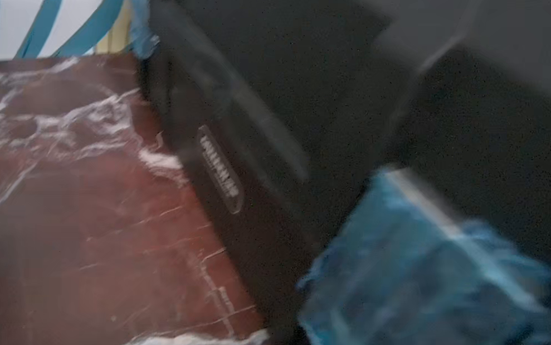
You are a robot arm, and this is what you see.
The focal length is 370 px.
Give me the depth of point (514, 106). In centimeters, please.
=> 9.3 centimeters
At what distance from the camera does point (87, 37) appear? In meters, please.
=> 0.419 meters
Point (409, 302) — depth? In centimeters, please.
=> 10.7 centimeters
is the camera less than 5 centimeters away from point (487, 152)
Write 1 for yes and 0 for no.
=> 0
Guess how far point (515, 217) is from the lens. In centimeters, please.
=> 9.5 centimeters
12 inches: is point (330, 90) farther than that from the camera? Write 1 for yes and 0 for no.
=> 0
